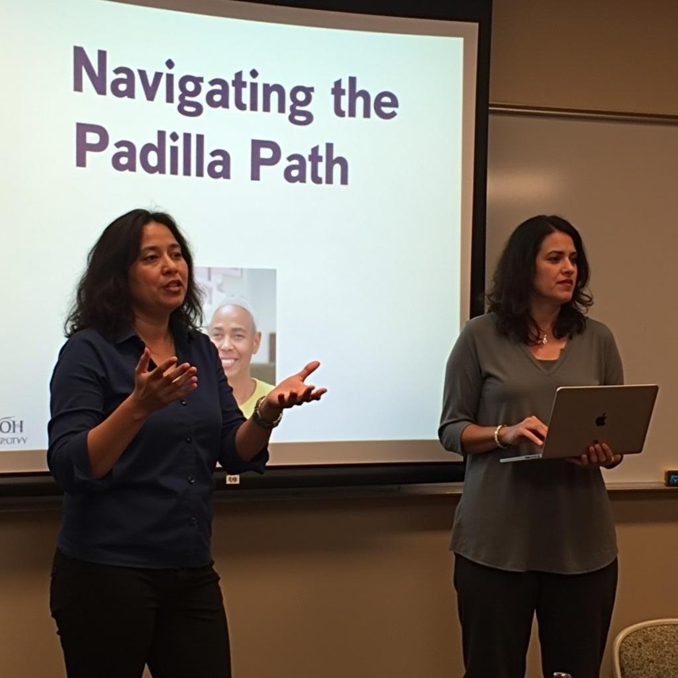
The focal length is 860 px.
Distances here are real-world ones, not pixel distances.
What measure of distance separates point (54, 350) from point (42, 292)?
6.2 inches

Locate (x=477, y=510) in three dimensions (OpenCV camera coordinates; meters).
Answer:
(0.33, 0.41, 2.09)

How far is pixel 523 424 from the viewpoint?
1.95 meters

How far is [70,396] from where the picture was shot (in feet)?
5.24

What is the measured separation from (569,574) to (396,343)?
2.82 ft

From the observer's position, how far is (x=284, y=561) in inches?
103

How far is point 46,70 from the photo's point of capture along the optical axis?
2.26 metres

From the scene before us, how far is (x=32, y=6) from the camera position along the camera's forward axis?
87.8 inches

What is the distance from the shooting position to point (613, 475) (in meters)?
2.86

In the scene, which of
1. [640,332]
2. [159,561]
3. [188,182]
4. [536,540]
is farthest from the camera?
[640,332]

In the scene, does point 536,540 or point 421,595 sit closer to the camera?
point 536,540

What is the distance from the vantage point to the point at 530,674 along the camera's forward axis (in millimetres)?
2801

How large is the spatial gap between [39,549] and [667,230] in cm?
220

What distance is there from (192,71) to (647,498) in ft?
6.48

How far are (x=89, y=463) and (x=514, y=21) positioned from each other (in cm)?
204

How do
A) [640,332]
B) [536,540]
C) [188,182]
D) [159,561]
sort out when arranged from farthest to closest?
[640,332] > [188,182] > [536,540] > [159,561]

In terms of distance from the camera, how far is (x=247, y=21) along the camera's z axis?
7.97 ft

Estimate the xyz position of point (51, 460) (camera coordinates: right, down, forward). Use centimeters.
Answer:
(-52, 22, 158)

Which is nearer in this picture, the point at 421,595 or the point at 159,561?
the point at 159,561

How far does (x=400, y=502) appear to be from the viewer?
8.86 feet

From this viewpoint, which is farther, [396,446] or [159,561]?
[396,446]

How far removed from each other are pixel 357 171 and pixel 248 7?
0.55m

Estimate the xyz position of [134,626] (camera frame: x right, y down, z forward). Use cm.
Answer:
(-38, 54, 162)
